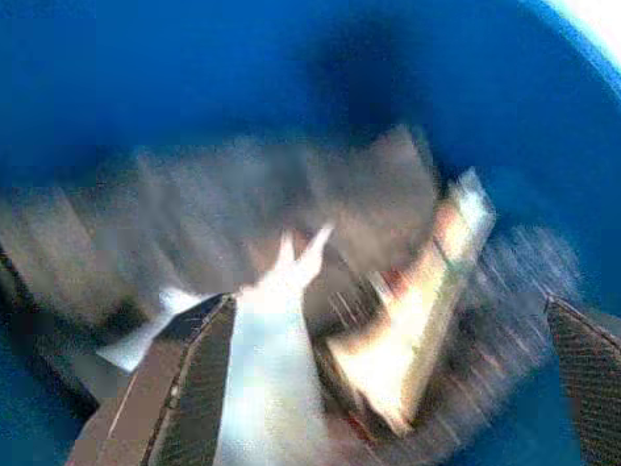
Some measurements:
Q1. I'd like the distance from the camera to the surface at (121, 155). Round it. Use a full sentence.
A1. The surface at (121, 155) has a depth from the camera of 0.30 meters.

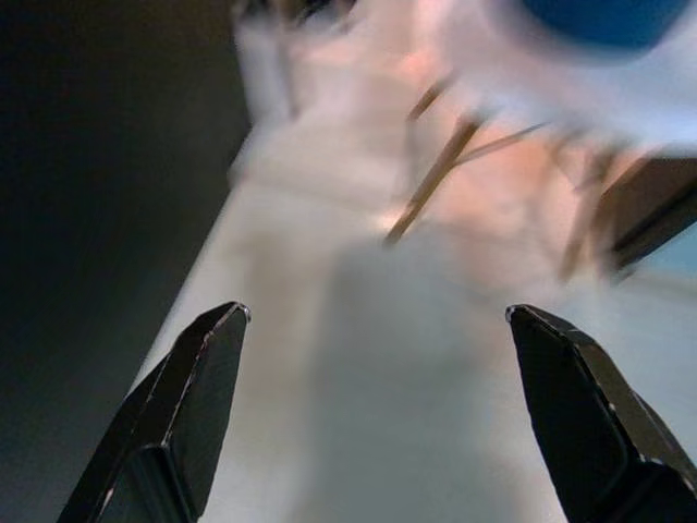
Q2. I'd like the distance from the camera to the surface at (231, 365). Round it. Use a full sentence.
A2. The surface at (231, 365) has a depth from the camera of 0.10 meters.

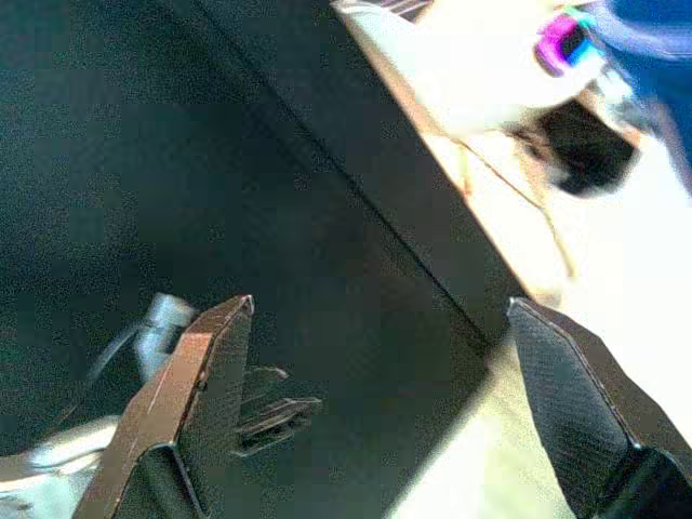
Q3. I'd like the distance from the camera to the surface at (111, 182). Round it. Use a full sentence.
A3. The surface at (111, 182) has a depth from the camera of 0.47 meters.

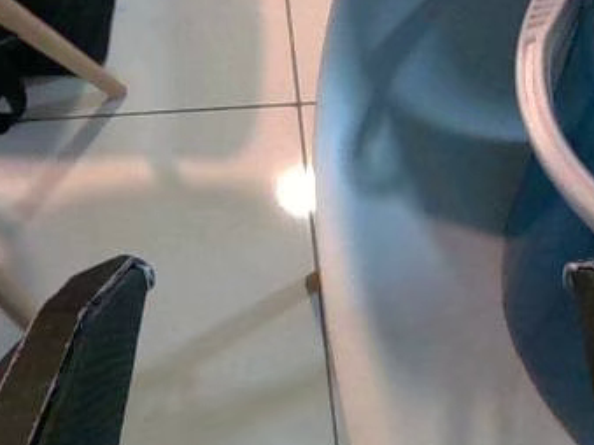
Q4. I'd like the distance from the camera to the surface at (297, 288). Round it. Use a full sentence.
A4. The surface at (297, 288) has a depth from the camera of 0.86 meters.

